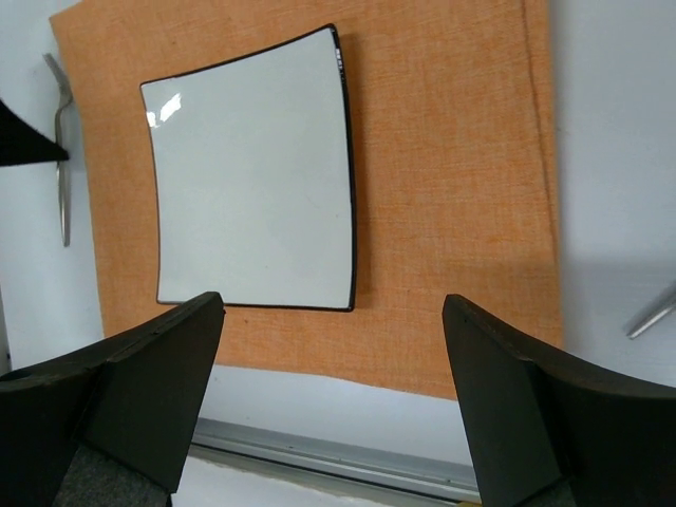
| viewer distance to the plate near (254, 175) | 360 mm. |
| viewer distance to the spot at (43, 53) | 497 mm. |
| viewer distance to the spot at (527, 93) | 263 mm. |
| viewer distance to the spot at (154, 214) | 428 mm. |
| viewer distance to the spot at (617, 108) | 256 mm. |
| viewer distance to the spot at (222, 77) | 363 mm. |
